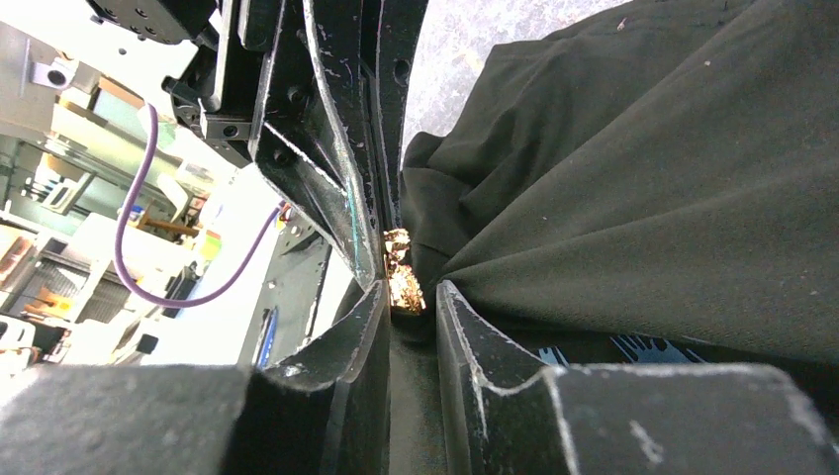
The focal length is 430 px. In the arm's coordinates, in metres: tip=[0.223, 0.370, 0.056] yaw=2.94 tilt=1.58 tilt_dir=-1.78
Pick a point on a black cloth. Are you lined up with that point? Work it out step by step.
Black cloth: at (621, 193)
Where the gripper would land if it went straight down: (412, 287)
Error right in the image ≈ 0.066 m
Error up in the image ≈ 0.032 m
Image right, in the arm's axes = (cos(yaw), sin(yaw)) = (cos(2.94), sin(2.94)) = (-0.980, 0.200)
Image up, in the arm's axes = (-sin(yaw), cos(yaw)) = (-0.200, -0.980)
Move = error right · image right + error up · image up = 0.066 · (-0.980, 0.200) + 0.032 · (-0.200, -0.980) = (-0.071, -0.018) m
New position = tip + move = (0.223, 0.370) + (-0.071, -0.018) = (0.152, 0.352) m
Distance to move = √((-0.071)² + (-0.018)²) = 0.073 m
Lined up (within 0.02 m)? 0.073 ≥ 0.02, so no
